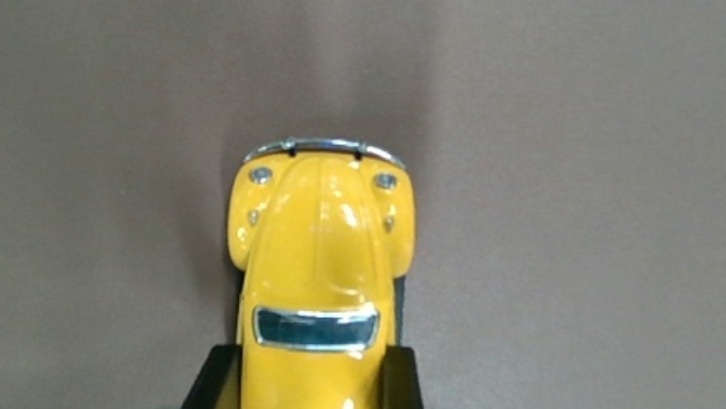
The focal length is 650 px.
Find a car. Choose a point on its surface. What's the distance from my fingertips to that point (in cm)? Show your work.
Where the fingertips would meet: at (315, 384), depth ≈ 16.4 cm
Car: at (323, 215), depth ≈ 14.8 cm
Forward = object depth - fingertip depth = 14.8 - 16.4 = -1.6 cm
Right of the fingertips ≈ 0.3 cm
Down from the fingertips ≈ -4.5 cm
Total distance = √(forward² + right² + down²) = √((-1.6)² + 0.3² + (-4.5)²) = 4.8 cm
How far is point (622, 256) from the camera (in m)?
0.180
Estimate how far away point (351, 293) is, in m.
0.145
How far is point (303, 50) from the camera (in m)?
0.165
